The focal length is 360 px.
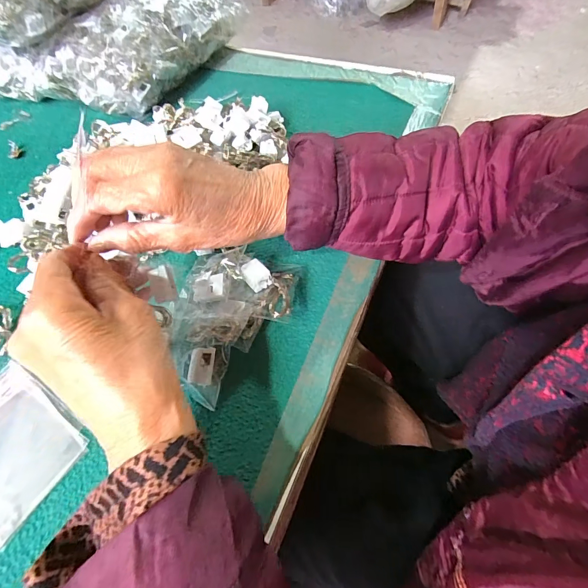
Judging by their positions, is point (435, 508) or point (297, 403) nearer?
point (297, 403)

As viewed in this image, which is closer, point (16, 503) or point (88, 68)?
point (16, 503)

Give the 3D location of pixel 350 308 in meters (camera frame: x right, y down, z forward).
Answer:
(0.048, 0.010, 0.297)

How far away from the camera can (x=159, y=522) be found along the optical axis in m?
0.170

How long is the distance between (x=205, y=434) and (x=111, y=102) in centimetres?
40.4

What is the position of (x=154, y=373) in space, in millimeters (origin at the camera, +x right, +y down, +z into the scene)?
(-72, 40, 193)

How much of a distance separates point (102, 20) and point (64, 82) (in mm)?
87

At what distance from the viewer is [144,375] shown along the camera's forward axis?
0.622ft

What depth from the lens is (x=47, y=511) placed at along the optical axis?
0.249m

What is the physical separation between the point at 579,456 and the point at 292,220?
197 millimetres

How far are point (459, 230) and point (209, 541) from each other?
26.9 cm

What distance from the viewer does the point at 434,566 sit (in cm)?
26.0

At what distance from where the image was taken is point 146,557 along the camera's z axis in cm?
16.3

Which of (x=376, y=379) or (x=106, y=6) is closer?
(x=106, y=6)

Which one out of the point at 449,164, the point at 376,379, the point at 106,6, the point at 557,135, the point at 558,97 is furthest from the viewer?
the point at 558,97

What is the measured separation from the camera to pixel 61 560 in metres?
0.200

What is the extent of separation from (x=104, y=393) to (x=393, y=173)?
0.236 m

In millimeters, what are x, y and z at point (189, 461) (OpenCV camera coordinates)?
(-52, 82, 189)

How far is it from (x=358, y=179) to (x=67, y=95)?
42.2 centimetres

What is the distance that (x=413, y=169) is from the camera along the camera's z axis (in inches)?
10.56

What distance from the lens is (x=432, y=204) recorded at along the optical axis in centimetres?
28.2

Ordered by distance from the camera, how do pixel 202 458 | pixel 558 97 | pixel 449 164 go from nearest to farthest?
pixel 202 458
pixel 449 164
pixel 558 97

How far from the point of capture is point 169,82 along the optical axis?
45.3cm
